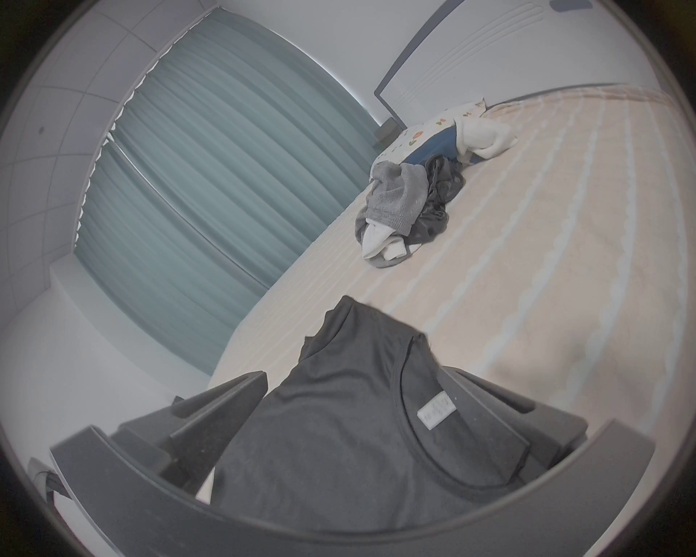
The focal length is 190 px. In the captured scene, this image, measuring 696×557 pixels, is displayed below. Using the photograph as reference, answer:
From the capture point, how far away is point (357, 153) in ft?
4.661

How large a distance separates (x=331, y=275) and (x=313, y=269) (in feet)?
0.779

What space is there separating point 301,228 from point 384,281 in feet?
4.470

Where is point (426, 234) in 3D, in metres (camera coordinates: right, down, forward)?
(0.134, -0.076, 0.303)

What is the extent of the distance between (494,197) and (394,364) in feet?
1.015

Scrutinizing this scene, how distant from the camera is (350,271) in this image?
477mm

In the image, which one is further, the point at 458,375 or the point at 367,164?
the point at 367,164

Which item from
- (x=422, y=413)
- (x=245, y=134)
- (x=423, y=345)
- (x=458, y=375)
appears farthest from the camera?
(x=245, y=134)

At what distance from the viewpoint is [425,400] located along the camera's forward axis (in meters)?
0.150

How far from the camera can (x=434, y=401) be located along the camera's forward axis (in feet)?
0.464

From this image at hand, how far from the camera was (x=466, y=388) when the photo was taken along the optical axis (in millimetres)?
65

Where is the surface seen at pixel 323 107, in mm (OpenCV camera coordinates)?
(-198, -1388, 1193)

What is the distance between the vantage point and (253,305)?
1745 mm

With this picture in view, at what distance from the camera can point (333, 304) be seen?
0.422 m

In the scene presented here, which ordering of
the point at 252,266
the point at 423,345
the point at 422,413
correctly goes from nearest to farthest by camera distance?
1. the point at 422,413
2. the point at 423,345
3. the point at 252,266

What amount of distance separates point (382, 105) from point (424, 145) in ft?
4.010

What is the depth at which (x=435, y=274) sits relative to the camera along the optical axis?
0.846 feet

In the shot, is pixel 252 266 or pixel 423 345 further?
pixel 252 266

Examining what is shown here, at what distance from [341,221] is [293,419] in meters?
0.981

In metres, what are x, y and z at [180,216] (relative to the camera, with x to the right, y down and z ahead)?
(-1.479, -0.549, 1.272)

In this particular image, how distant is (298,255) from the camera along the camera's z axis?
5.355 ft

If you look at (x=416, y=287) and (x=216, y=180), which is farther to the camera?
(x=216, y=180)

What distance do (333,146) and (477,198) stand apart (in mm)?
1460
